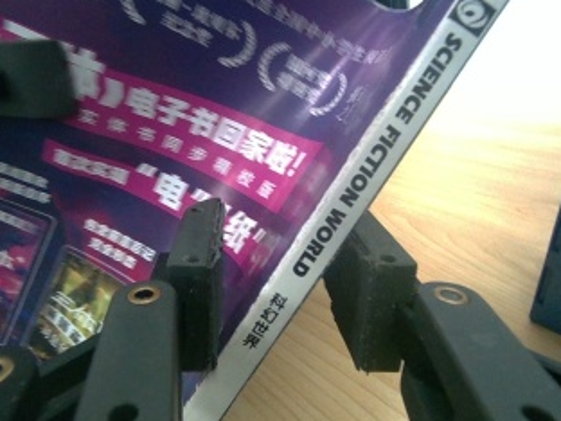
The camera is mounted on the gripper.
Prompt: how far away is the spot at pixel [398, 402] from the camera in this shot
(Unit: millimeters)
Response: About 196 mm from the camera.

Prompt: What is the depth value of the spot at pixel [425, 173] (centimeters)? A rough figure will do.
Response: 35 cm, roughly.

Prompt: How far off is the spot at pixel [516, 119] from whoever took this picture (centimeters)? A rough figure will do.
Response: About 40 cm.

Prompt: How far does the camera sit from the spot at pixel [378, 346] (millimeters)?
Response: Roughly 78 mm from the viewpoint.

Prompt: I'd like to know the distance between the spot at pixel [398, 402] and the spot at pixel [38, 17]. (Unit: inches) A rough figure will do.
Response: It's about 9 in.

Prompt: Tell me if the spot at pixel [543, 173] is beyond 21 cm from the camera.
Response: yes

